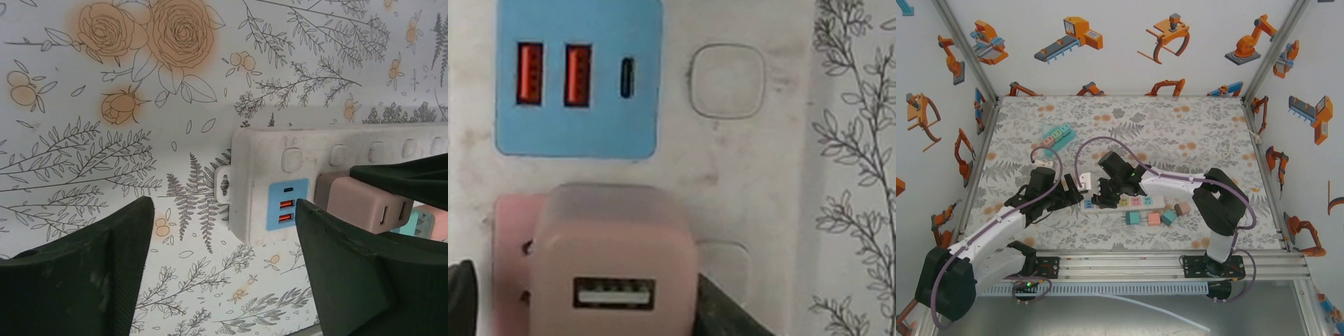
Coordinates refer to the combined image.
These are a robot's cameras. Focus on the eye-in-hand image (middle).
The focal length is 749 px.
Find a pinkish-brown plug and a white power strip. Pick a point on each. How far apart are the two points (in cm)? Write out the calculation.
Pinkish-brown plug: at (613, 327), depth ≈ 11.5 cm
White power strip: at (769, 80), depth ≈ 15.6 cm
Difference in the image plane ≈ 5.6 cm
Depth difference = 15.6 - 11.5 = 4.1 cm
Total distance = √(difference in the image plane² + depth difference²) = √(5.6² + 4.1²) = 6.9 cm
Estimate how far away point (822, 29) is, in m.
0.186
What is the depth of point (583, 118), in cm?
15.6
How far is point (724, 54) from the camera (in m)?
0.155
